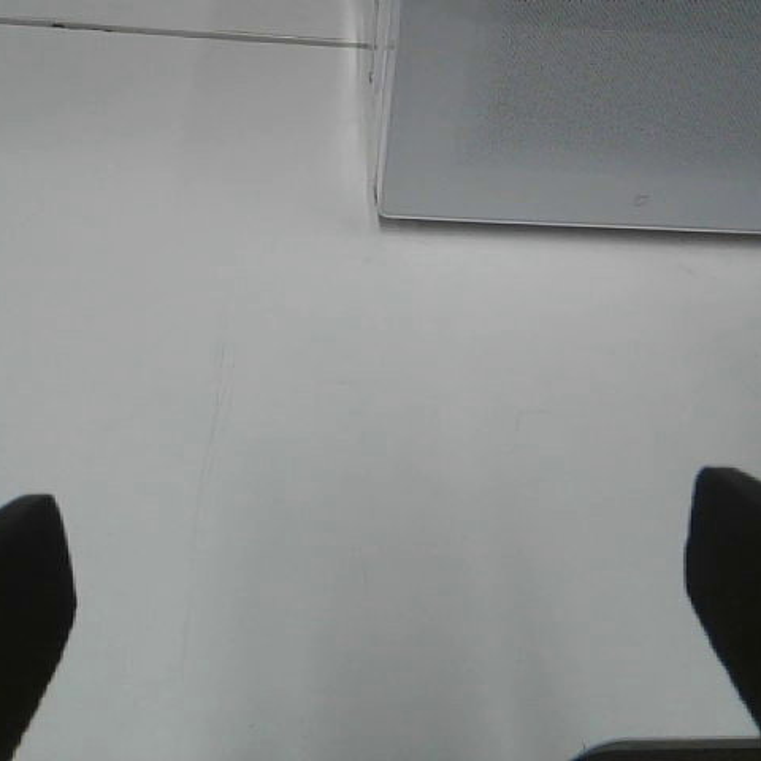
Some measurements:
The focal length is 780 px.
The distance separating the white microwave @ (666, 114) from the fingertips is 17.1 inches.
